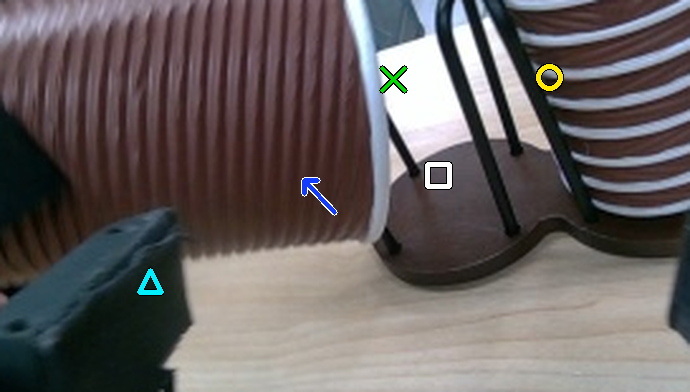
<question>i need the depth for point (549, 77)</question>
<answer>It's roughly 0.207m from the lens.</answer>
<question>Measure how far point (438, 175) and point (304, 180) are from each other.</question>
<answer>Roughly 0.228m in a straight line.</answer>
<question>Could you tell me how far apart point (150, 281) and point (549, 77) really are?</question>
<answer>They're about 0.171m apart.</answer>
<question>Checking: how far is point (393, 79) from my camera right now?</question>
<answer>The camera is 0.497m from point (393, 79).</answer>
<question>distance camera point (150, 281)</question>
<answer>Roughly 0.091m from the viewpoint.</answer>
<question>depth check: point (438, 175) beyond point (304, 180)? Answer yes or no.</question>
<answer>yes</answer>
